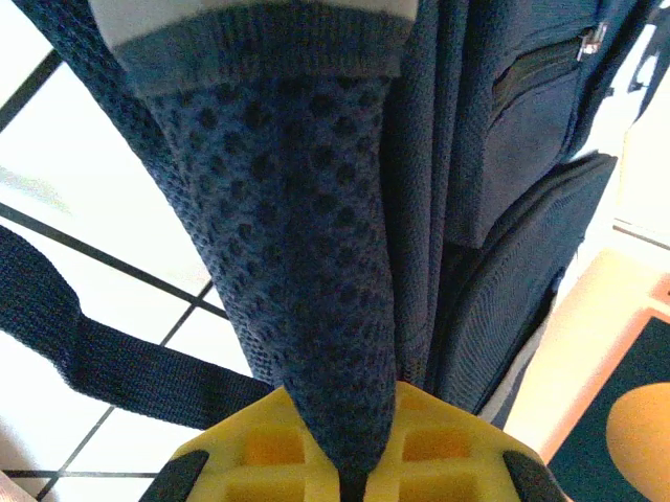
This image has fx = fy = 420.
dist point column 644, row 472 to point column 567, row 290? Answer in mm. 273 millimetres.
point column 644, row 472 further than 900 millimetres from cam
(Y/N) N.
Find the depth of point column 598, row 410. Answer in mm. 634 millimetres.
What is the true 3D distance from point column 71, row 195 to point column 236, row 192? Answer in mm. 119 millimetres.
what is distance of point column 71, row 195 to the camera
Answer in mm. 138 millimetres.
